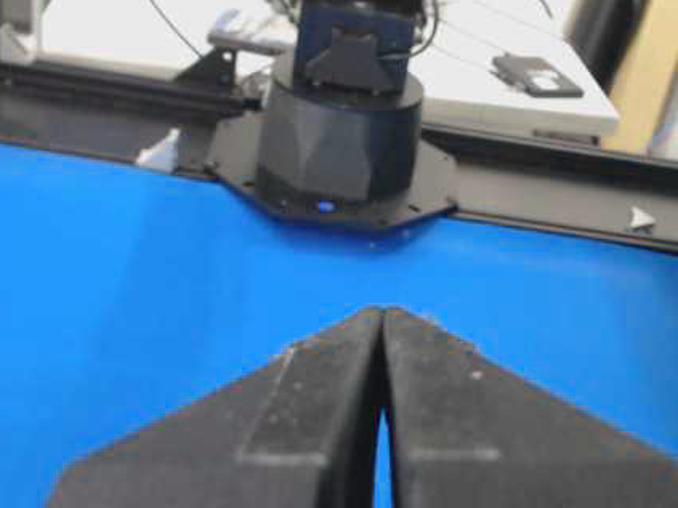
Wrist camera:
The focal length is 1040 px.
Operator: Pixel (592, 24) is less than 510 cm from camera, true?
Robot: yes
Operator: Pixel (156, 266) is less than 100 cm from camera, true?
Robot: yes
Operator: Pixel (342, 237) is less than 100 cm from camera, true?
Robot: yes
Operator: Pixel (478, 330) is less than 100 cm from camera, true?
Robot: yes
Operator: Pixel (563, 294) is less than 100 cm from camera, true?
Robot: yes
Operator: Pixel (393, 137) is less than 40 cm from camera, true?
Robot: no
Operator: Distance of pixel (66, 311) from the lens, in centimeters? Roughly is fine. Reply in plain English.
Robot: 64 cm from the camera.
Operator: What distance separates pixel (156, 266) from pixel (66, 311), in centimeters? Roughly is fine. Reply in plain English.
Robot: Close to 8 cm.
